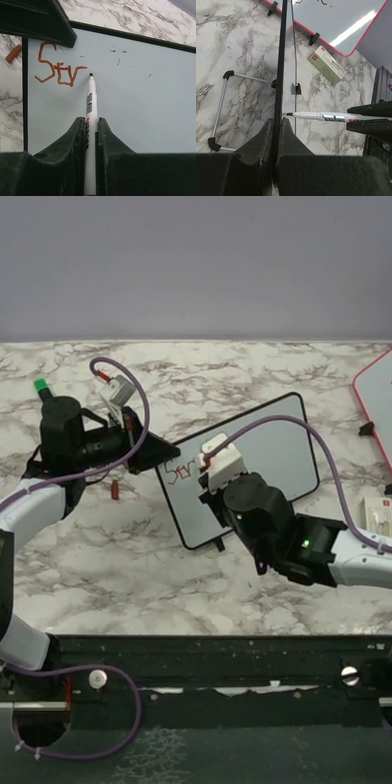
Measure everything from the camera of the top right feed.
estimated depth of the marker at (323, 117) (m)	0.19
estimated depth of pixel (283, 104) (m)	0.15
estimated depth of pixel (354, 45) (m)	0.56
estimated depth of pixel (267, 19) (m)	0.50
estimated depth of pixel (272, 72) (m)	0.42
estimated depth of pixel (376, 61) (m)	0.78
